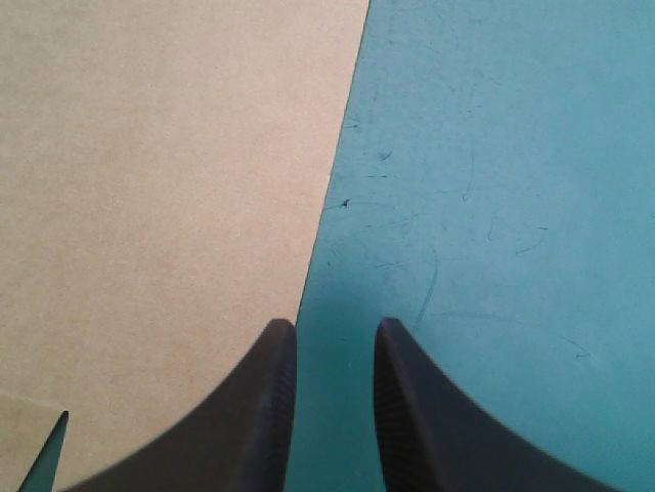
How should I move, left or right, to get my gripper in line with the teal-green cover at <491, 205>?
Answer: Right
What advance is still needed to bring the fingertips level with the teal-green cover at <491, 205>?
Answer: 0.151 m
